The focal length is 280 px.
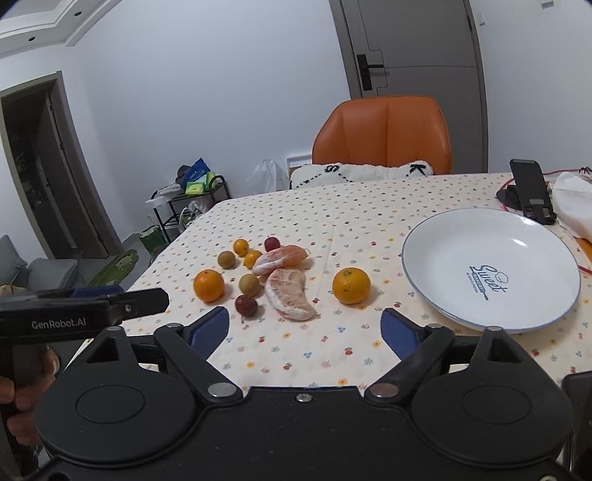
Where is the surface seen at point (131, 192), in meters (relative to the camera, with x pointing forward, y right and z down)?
(2.270, -1.680, -0.511)

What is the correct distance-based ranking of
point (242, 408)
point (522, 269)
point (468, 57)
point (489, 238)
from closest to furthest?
point (242, 408) < point (522, 269) < point (489, 238) < point (468, 57)

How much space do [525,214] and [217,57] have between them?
6.390ft

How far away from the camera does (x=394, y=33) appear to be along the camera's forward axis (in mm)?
1225

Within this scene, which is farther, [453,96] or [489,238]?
[453,96]

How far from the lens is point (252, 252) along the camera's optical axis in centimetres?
37.9

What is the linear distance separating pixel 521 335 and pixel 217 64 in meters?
2.042

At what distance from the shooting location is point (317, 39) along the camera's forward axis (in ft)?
4.431

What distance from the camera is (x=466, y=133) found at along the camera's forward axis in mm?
1456

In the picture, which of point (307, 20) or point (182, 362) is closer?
point (182, 362)

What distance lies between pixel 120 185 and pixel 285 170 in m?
1.740

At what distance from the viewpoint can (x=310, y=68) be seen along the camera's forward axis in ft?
4.812

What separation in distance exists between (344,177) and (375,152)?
0.155 meters

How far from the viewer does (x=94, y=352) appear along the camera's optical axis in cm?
6.4

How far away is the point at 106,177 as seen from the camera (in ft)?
7.264

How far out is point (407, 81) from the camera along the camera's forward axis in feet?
4.528

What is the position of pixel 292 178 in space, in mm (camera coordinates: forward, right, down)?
(927, -41, -226)

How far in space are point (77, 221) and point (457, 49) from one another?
368.5cm

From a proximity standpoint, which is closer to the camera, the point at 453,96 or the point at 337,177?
the point at 337,177

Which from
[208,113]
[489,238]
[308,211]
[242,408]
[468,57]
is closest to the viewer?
[242,408]

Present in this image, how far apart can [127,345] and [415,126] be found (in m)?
0.860

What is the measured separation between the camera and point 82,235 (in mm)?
2347

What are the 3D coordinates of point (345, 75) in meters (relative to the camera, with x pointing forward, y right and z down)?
(1.449, 0.249, -1.037)
